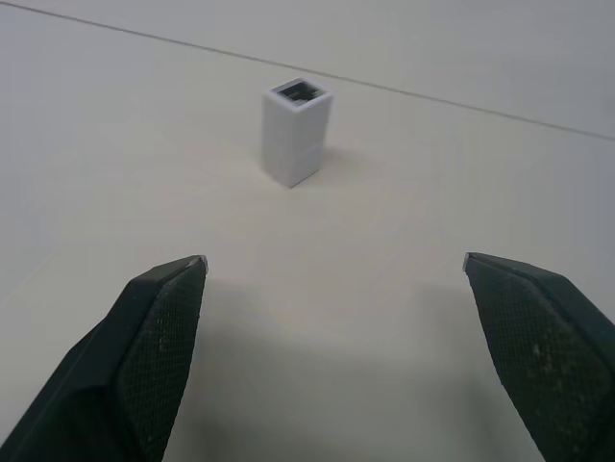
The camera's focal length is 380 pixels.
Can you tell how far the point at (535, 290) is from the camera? Around 7 centimetres
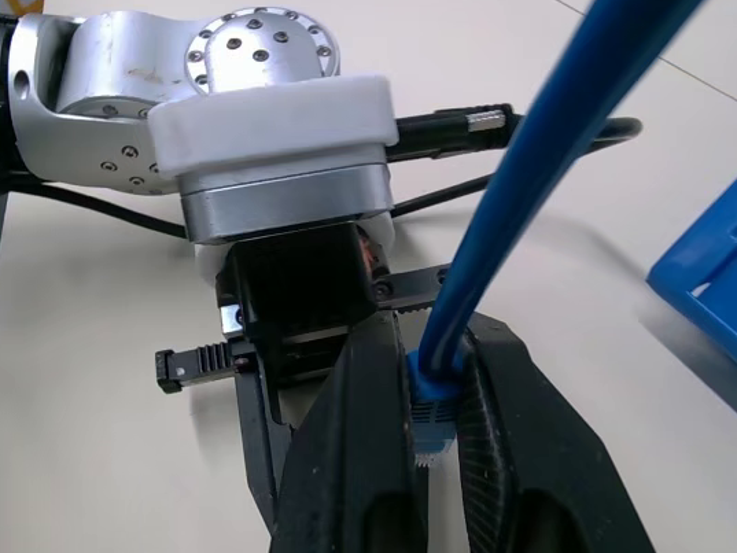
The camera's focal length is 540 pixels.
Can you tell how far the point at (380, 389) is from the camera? Around 7 centimetres
